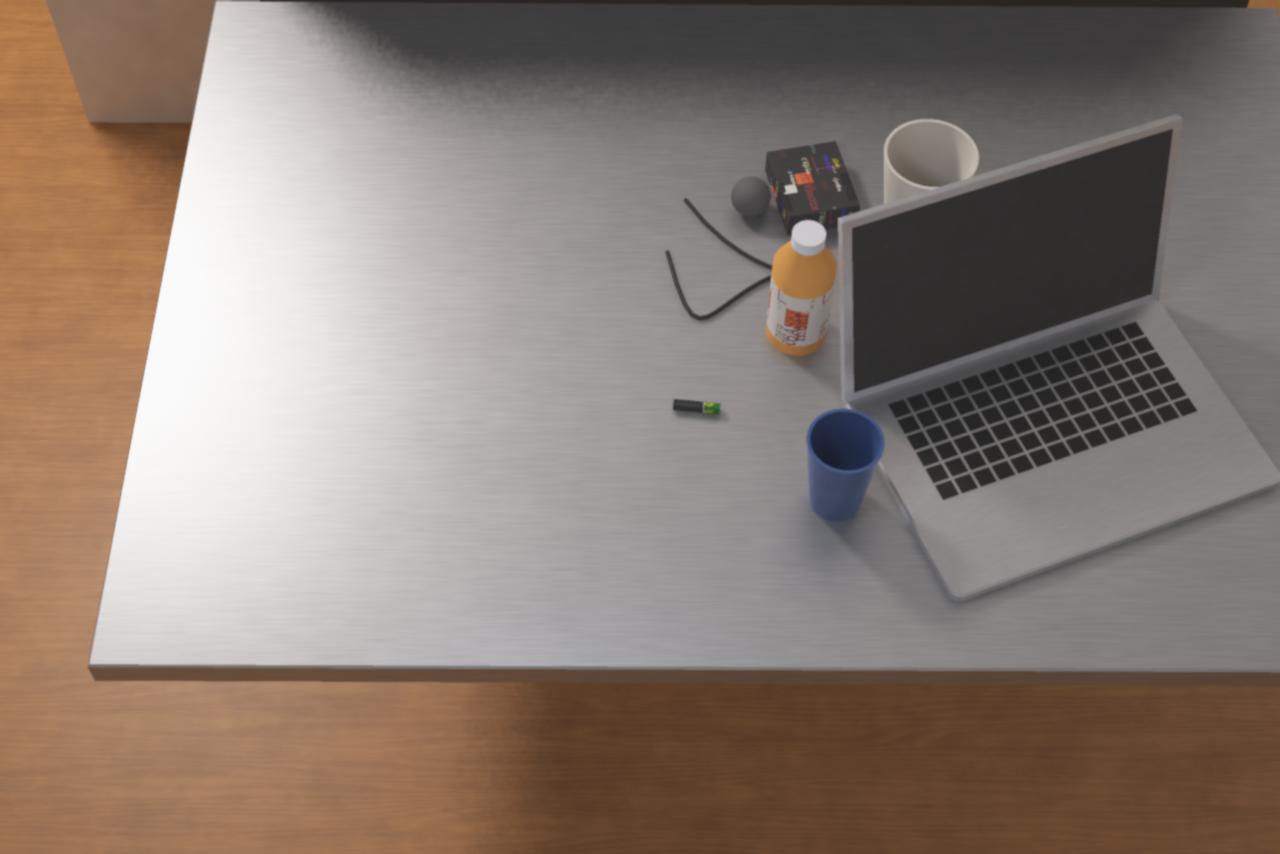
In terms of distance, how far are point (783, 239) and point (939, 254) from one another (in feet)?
0.768

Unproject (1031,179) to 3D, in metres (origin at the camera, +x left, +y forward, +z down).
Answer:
(-0.343, 1.572, -0.217)

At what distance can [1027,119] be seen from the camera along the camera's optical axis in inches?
73.89

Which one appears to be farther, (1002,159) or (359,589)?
(1002,159)

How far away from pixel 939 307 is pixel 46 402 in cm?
144.0

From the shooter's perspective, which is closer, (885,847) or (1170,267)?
(1170,267)

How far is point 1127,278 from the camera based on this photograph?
5.561 ft

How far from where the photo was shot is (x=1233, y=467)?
5.320 ft

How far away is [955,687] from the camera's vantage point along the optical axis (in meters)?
2.300

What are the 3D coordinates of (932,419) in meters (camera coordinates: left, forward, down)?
(-0.269, 1.647, -0.007)

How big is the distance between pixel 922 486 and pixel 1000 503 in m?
0.070

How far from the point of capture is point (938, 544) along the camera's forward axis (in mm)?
1574

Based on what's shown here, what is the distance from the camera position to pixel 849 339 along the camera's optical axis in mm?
1610

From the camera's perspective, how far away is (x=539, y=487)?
63.72 inches

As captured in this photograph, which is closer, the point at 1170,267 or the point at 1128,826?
the point at 1170,267

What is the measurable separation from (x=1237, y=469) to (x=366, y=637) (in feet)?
2.596

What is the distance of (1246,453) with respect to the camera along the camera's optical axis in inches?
64.18
